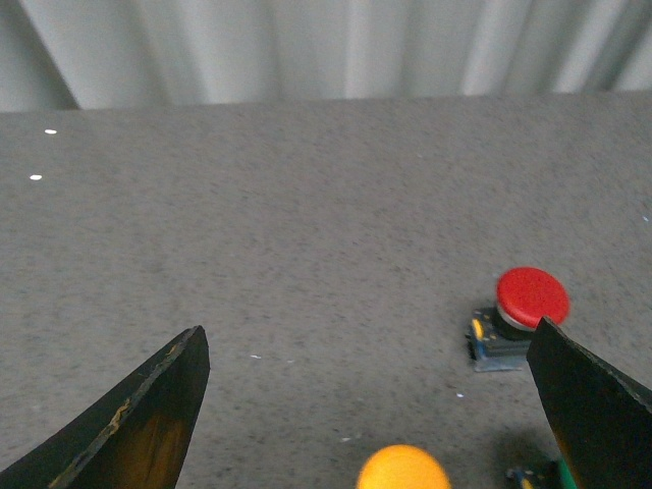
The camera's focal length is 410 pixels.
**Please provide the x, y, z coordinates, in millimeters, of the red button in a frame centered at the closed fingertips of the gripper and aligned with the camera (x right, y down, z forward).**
(103, 3, 118)

